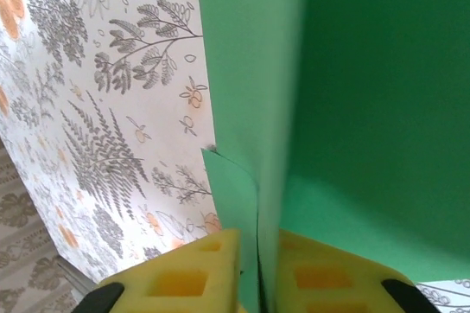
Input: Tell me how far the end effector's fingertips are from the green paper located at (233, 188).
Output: 0.045 m.
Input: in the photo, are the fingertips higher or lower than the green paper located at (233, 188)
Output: Lower.
